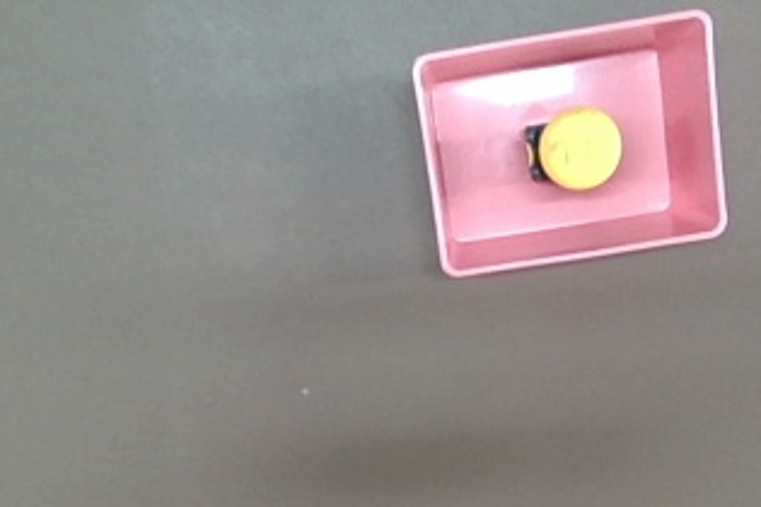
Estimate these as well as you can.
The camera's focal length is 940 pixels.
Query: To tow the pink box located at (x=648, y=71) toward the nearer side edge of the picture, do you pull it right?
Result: yes
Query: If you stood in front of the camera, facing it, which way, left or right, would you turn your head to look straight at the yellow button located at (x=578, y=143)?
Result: left
